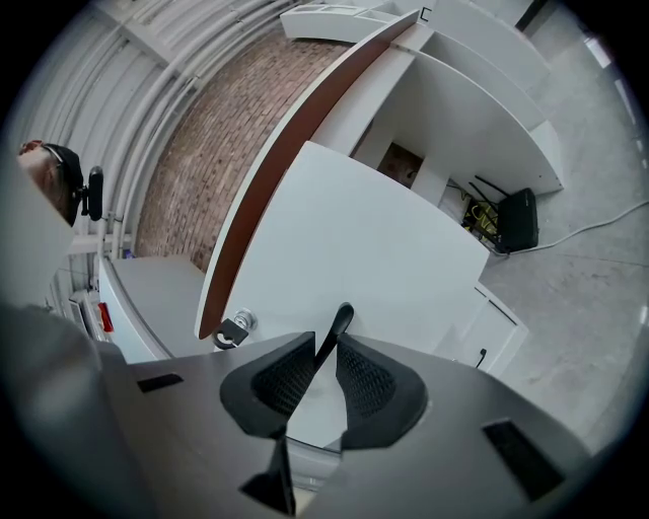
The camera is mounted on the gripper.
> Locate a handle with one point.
x=343, y=316
